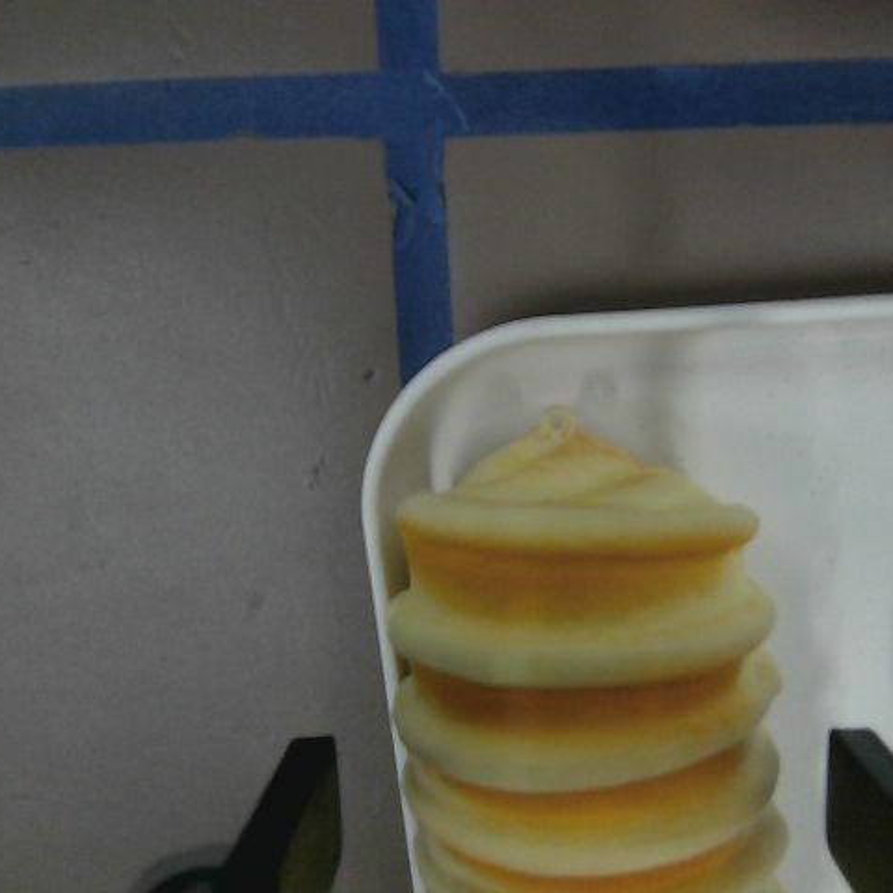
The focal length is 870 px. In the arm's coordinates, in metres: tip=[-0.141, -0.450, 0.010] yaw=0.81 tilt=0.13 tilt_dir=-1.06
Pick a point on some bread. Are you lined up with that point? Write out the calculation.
Bread: pixel (577, 631)
Going straight down, the gripper lands at: (577, 757)
Offset right in the picture ≈ 0.000 m
Offset up in the picture ≈ 0.038 m
Picture right, in the arm's axes = (cos(yaw), sin(yaw)) = (cos(0.81), sin(0.81)) = (0.689, 0.724)
Picture up, in the arm's axes = (-sin(yaw), cos(yaw)) = (-0.724, 0.689)
Move = offset right × picture right + offset up × picture up = 0.000 × (0.689, 0.724) + 0.038 × (-0.724, 0.689) = (-0.028, 0.026) m
Target = tip + move = (-0.141, -0.450) + (-0.028, 0.026) = (-0.169, -0.424) m
Distance to move = √((-0.028)² + 0.026²) = 0.038 m
Lined up (within 0.02 m)? 0.038 ≥ 0.02, so no
